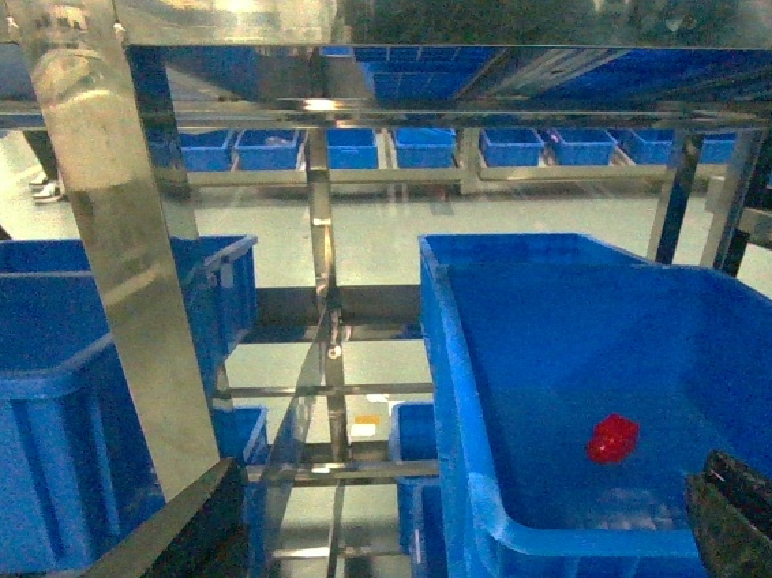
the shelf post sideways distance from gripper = 143 mm left
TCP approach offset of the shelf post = 149 mm
